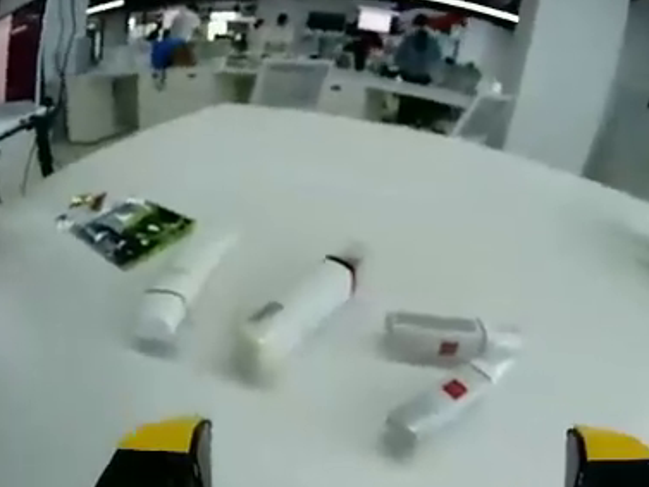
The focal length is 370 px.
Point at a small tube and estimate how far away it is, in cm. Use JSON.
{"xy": [286, 320], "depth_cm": 26.1}
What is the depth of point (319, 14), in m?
4.570
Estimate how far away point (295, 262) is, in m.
0.388
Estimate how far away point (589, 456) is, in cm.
7.7
